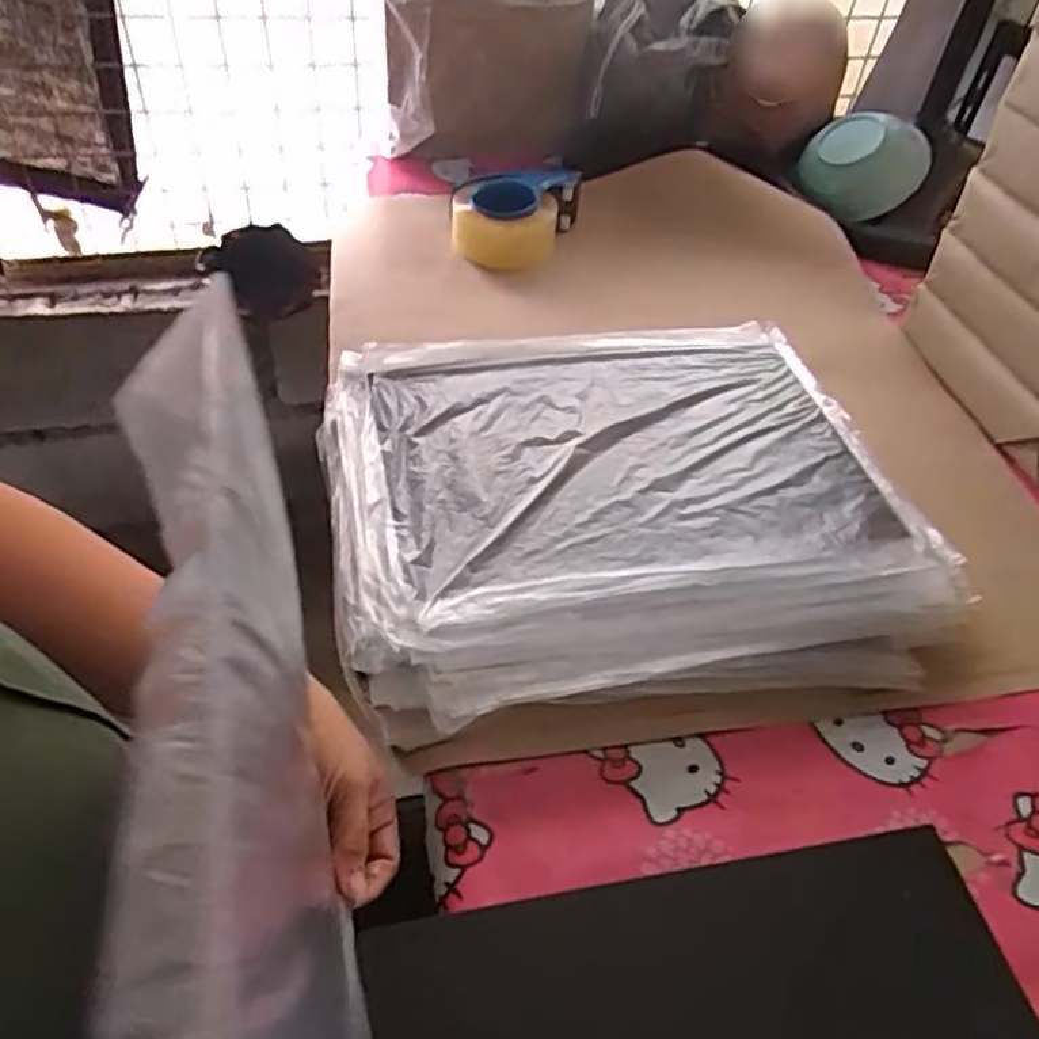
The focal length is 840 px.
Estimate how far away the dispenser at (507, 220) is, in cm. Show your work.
Edge pixels: (450, 215), (575, 215)
True span: about 14.9 cm
Apparent span = 575 - 450 = 125 px
Depth = focal length * true span / apparent span = 840 * 14.9 / 125 = 100.1 cm
